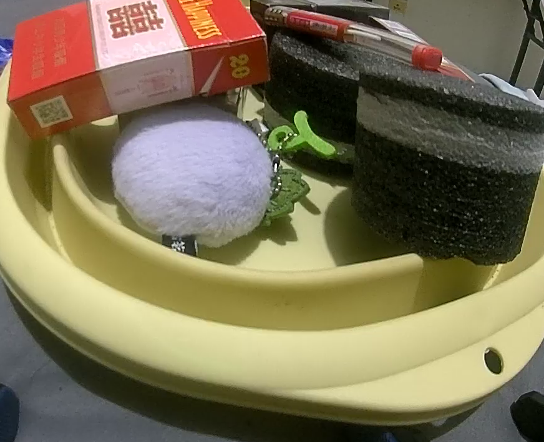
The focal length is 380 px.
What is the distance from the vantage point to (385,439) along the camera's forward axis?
8.5 centimetres

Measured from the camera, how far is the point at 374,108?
4.04 inches

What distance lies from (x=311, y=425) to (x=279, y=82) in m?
0.13

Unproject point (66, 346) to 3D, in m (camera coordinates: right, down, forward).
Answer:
(-0.061, 0.037, 0.099)

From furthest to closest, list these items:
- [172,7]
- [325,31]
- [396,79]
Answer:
1. [325,31]
2. [172,7]
3. [396,79]

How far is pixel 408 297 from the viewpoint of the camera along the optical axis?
0.11 metres

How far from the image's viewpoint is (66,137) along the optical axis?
0.12 m

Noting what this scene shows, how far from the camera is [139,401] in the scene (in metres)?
0.09

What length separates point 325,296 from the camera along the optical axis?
102 mm

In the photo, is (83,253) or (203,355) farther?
(83,253)

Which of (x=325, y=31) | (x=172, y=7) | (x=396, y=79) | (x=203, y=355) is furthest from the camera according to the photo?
(x=325, y=31)

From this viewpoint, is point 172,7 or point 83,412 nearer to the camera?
point 83,412

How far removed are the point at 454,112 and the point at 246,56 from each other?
69 millimetres

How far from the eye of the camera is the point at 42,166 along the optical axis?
0.12 m

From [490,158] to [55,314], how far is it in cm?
11.8

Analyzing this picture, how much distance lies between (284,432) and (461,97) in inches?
4.16

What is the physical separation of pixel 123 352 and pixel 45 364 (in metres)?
0.04

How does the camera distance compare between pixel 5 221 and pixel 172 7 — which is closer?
pixel 5 221

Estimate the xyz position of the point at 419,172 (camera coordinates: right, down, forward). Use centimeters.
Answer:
(4.1, -1.4, 10.0)

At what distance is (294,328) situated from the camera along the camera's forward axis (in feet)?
0.34

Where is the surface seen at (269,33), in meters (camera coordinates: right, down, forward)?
(0.003, -0.087, 0.165)

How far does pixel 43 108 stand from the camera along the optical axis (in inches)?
4.26
